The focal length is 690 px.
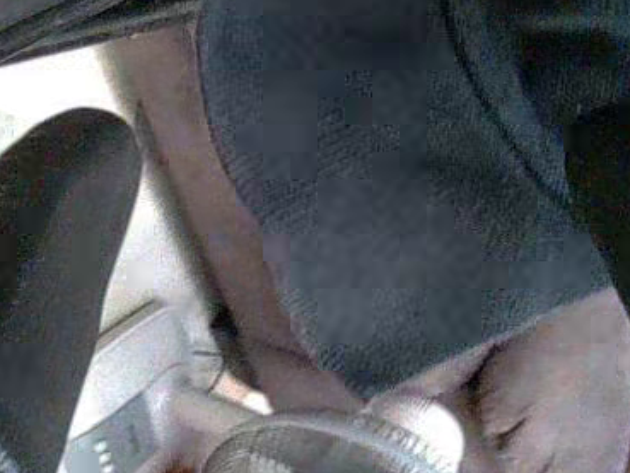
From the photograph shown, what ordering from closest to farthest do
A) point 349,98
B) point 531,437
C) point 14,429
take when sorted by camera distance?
1. point 14,429
2. point 349,98
3. point 531,437

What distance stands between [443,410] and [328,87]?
0.707m

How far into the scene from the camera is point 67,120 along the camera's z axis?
0.090 metres

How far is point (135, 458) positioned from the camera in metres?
0.861

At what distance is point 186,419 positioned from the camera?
870 millimetres

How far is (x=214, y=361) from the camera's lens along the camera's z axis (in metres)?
0.971

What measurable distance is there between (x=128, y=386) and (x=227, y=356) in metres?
0.165

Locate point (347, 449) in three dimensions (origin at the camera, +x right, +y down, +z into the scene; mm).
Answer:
(26, 178, 597)

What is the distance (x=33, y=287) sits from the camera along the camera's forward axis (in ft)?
0.212

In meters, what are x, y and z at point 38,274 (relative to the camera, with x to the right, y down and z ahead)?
(-0.027, 0.004, 0.066)

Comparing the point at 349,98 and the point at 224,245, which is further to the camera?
the point at 224,245

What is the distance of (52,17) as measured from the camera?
282mm

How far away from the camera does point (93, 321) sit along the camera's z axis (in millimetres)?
82

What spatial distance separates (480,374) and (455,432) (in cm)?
7.7

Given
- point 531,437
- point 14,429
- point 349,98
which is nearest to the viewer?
point 14,429

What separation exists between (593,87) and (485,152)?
0.019 m

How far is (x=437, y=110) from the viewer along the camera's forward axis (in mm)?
118

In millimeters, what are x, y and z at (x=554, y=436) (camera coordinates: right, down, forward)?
(251, 210, 768)

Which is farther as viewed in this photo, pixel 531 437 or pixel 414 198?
pixel 531 437

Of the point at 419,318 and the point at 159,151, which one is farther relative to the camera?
the point at 159,151

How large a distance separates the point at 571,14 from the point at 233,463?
1.977ft

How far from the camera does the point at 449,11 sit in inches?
4.30

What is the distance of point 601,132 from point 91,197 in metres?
0.068
